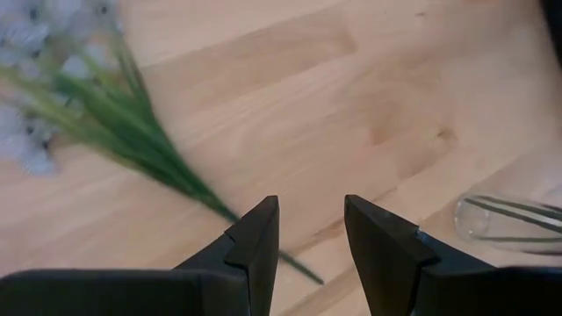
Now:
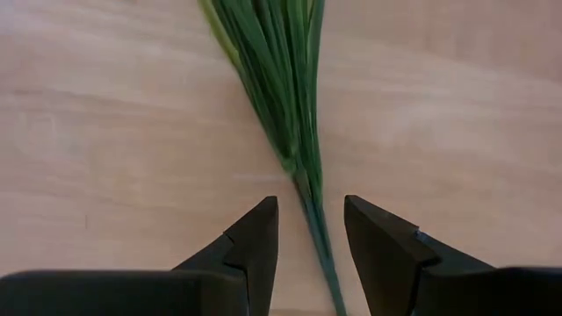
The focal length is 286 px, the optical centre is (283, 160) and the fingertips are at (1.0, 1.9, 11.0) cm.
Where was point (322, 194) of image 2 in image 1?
[221, 199]
